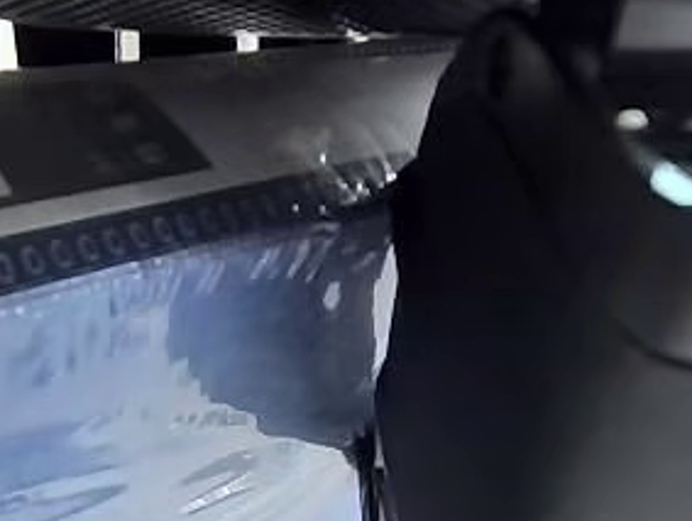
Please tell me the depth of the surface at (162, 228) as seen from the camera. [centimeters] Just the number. 6.0
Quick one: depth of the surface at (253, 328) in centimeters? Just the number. 6.8
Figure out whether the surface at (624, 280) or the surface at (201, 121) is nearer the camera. surface at (624, 280)
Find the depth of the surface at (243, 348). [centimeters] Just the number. 6.9
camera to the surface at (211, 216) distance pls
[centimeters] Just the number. 6.3
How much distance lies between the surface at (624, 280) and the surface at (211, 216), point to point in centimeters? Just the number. 3.3
